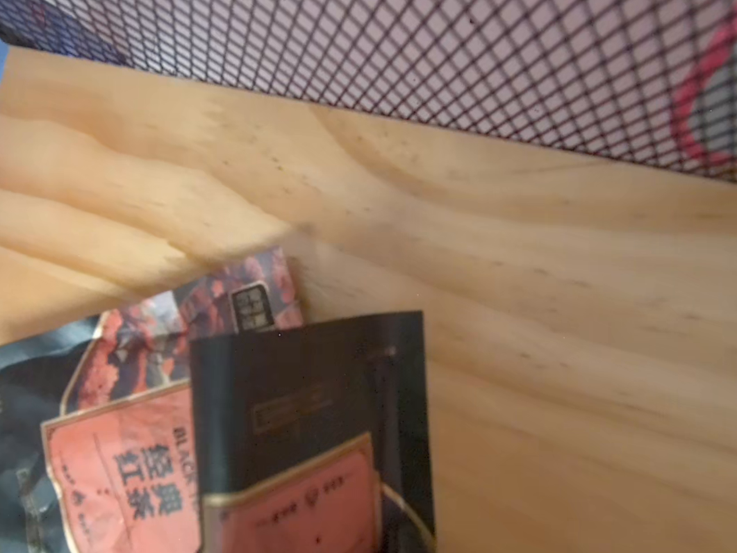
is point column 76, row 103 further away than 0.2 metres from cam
No.
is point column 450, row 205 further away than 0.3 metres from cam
No.
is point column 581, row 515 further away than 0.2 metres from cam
No.
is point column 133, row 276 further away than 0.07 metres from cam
Yes.
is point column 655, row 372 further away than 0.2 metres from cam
No.
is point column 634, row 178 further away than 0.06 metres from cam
Yes.
